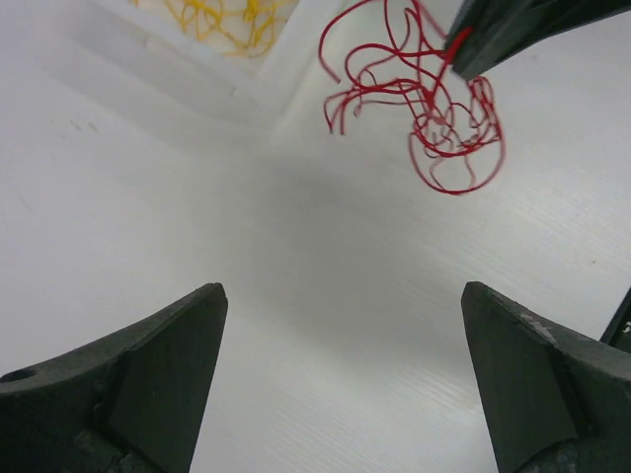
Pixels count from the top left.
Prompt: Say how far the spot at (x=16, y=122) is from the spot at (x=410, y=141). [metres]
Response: 0.342 metres

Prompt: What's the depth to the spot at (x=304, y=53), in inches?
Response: 12.7 inches

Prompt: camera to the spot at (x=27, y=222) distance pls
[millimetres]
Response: 386 millimetres

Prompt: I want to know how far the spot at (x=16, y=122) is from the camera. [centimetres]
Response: 39.2 centimetres

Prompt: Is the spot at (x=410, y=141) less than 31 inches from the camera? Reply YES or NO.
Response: YES

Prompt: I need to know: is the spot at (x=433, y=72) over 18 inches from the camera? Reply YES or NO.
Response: NO

